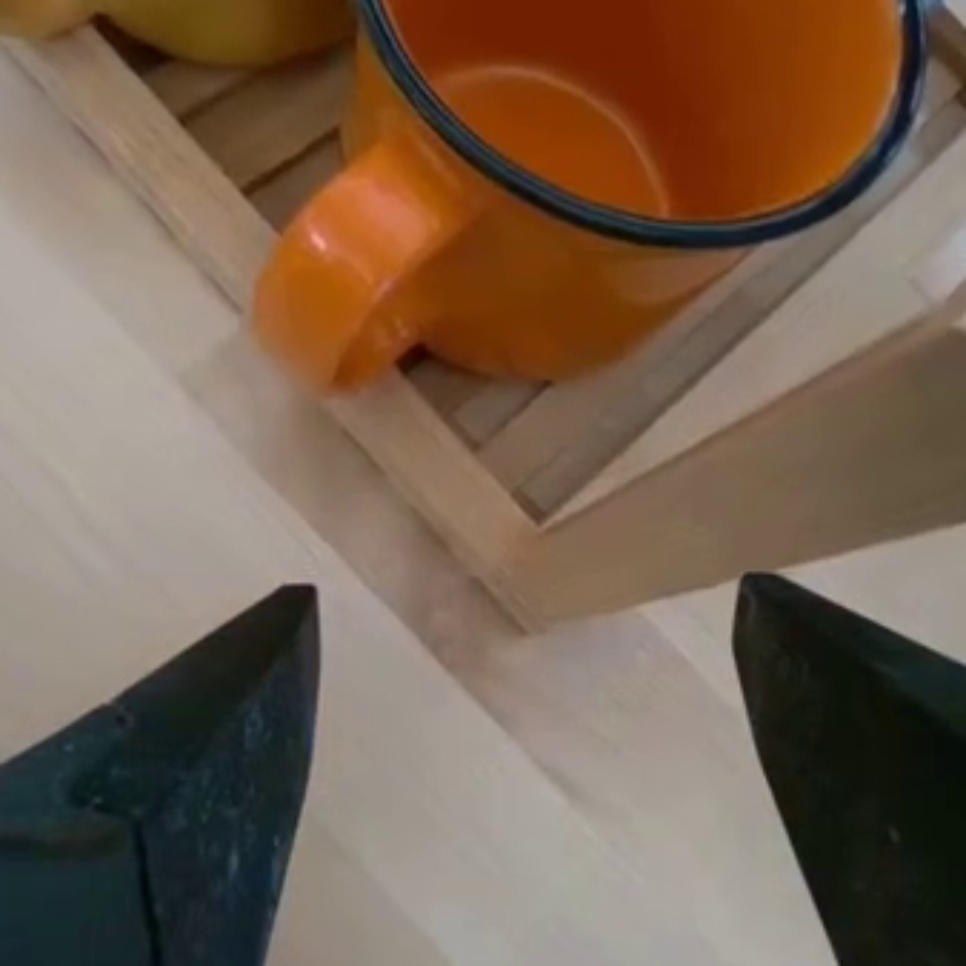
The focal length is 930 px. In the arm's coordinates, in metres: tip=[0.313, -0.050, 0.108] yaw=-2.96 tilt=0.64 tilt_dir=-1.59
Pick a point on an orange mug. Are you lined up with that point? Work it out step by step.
Orange mug: pixel (630, 98)
Going straight down, the gripper lands at: (413, 679)
Gap right in the image ≈ 0.054 m
Gap up in the image ≈ 0.151 m
Image right, in the arm's axes = (cos(yaw), sin(yaw)) = (cos(-2.96), sin(-2.96)) = (-0.984, -0.181)
Image up, in the arm's axes = (-sin(yaw), cos(yaw)) = (0.181, -0.984)
Move = gap right * image right + gap up * image up = 0.054 * (-0.984, -0.181) + 0.151 * (0.181, -0.984) = (-0.026, -0.158) m
New position = tip + move = (0.313, -0.050) + (-0.026, -0.158) = (0.287, -0.208) m
Distance to move = sqrt((-0.026)^2 + (-0.158)^2) = 0.160 m
Lined up (within 0.02 m)? 0.160 >= 0.02, so no
